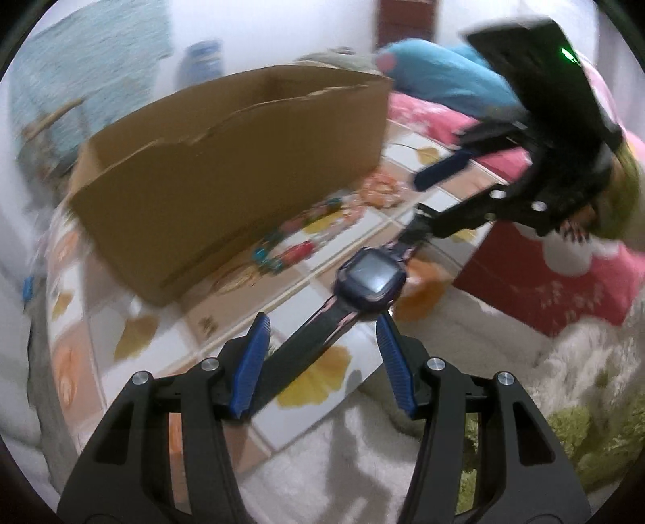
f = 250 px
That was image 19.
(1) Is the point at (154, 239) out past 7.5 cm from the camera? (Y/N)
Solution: Y.
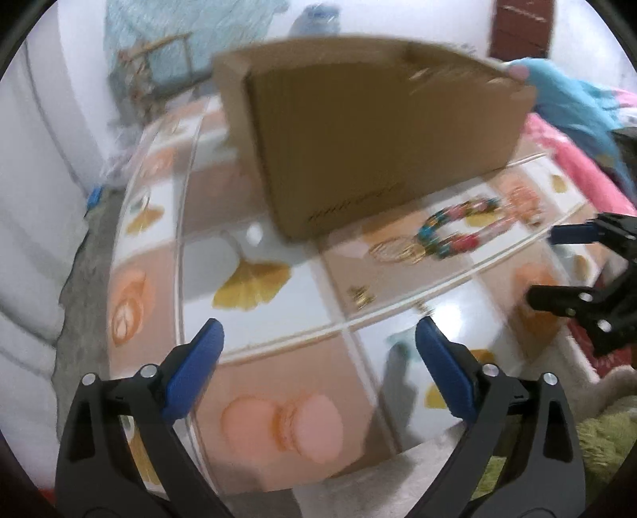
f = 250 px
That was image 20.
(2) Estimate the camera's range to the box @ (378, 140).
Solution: 12.1 cm.
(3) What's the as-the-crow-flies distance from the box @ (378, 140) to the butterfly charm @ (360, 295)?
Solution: 8.9 cm.
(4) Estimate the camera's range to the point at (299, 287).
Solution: 14.4 cm.
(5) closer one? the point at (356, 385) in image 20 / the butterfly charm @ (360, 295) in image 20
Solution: The point at (356, 385) in image 20.
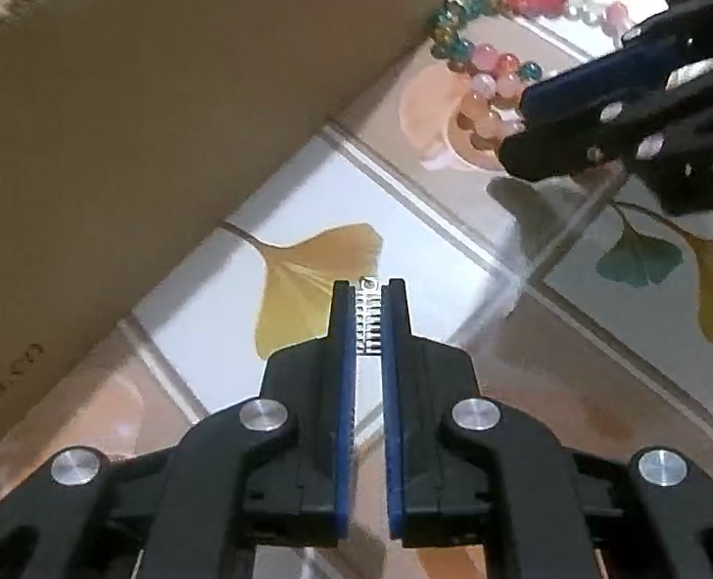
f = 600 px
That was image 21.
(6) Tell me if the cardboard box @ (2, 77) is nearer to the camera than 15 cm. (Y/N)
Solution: Y.
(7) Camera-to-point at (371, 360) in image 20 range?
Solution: 11.7 cm.
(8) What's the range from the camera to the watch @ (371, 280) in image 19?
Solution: 15.4 cm.
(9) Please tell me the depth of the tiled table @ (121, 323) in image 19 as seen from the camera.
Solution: 14.4 cm.
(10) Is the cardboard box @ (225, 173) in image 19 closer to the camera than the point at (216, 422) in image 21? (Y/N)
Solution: N.
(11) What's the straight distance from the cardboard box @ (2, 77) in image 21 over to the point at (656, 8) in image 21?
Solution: 24.6 cm.
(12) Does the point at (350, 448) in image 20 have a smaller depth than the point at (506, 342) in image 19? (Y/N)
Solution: Y.
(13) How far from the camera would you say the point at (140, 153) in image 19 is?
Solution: 9.3 cm.
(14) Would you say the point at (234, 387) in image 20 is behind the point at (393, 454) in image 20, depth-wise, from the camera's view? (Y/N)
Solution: Y.
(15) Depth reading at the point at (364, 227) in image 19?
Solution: 21.6 cm.
